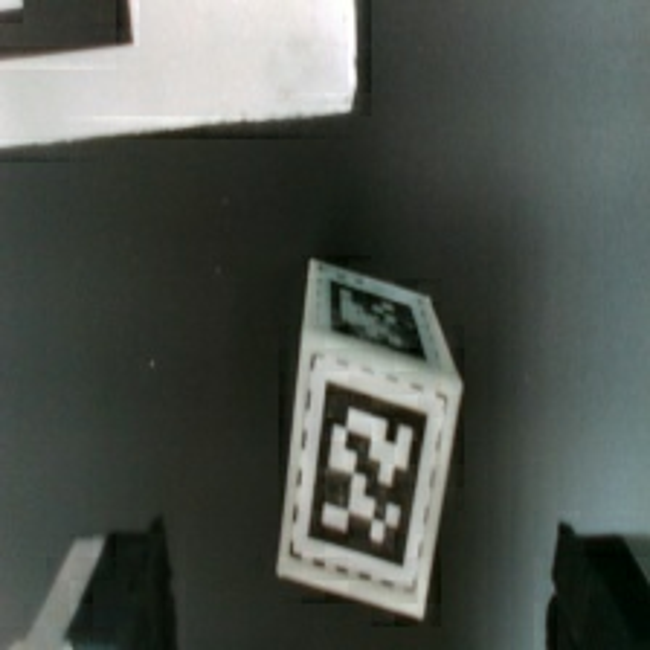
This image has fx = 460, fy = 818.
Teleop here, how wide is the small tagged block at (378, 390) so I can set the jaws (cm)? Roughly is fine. Roughly 3 centimeters
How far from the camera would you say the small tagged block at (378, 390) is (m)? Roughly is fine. Roughly 0.09 meters
